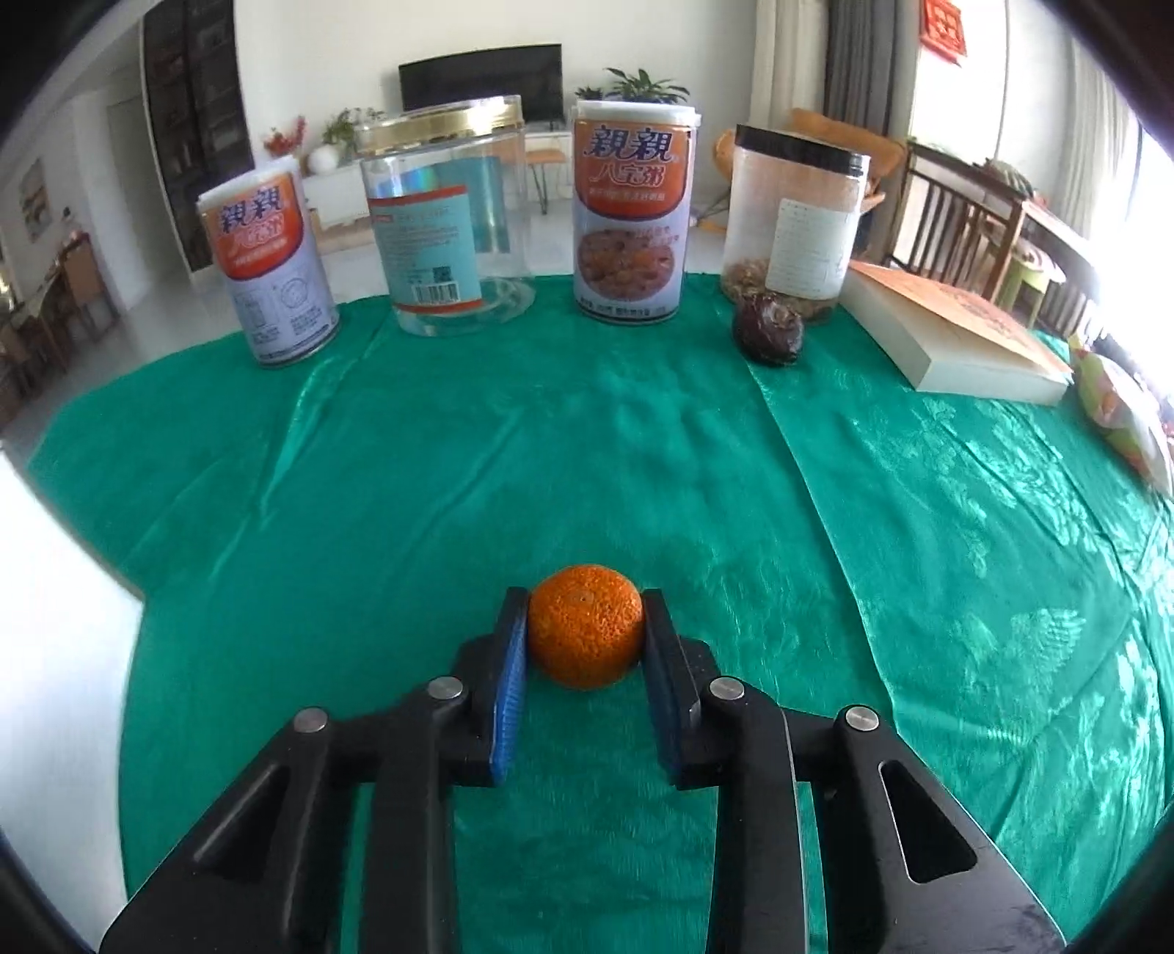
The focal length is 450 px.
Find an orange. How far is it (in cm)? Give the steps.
Position in the image: (585, 626)
Endpoints: (529, 627), (643, 627)
Size in pixels = 643 - 529 = 114 px
Real size ≈ 2.8 cm
Distance = focal length * real size / size in pixels = 450 * 2.8 / 114 = 11.1 cm
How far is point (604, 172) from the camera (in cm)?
17.4
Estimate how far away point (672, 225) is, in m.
0.196
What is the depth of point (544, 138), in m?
1.833
